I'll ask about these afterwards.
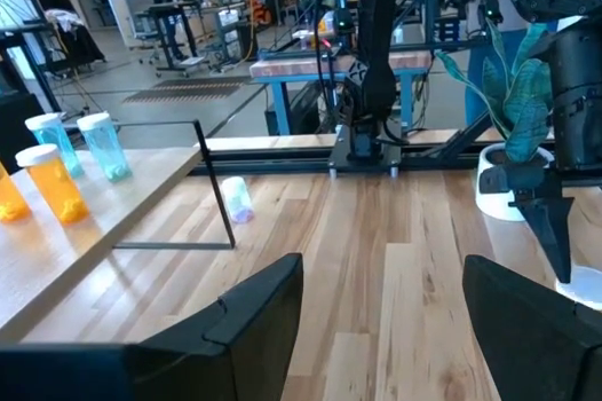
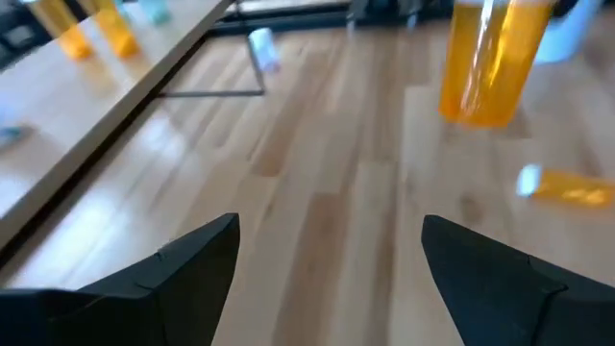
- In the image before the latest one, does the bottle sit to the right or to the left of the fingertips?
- Left.
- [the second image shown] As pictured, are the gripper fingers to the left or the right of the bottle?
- Right.
